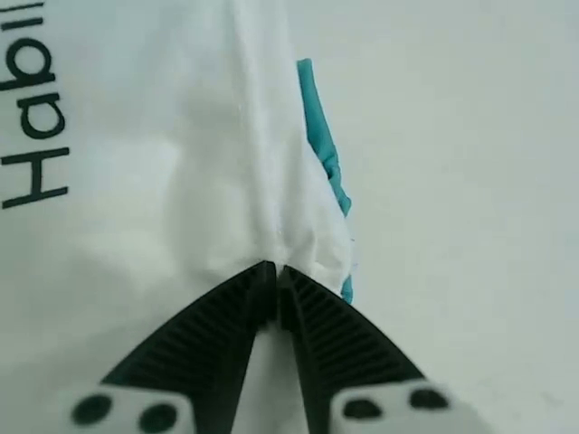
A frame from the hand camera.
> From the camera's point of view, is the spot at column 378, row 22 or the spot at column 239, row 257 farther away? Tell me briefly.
The spot at column 378, row 22 is further away.
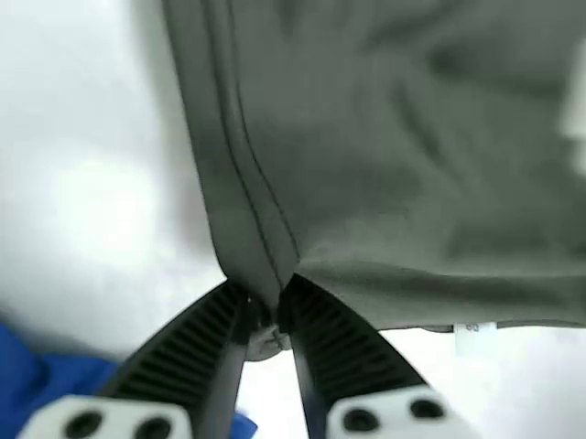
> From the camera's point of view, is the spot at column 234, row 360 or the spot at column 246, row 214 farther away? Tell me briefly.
The spot at column 246, row 214 is further away.
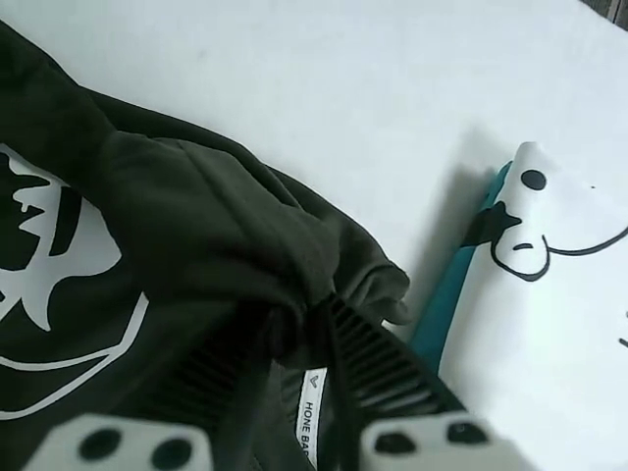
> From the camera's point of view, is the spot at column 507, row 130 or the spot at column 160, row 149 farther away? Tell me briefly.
The spot at column 507, row 130 is further away.
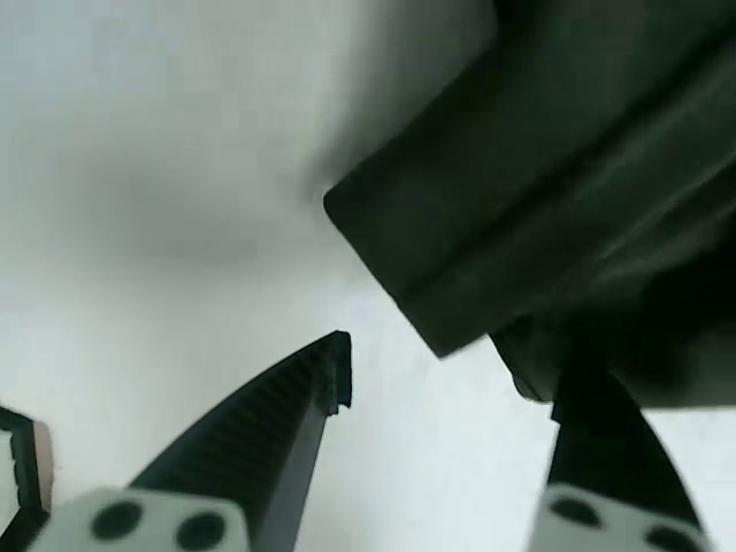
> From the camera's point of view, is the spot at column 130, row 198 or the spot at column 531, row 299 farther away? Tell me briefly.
The spot at column 130, row 198 is further away.
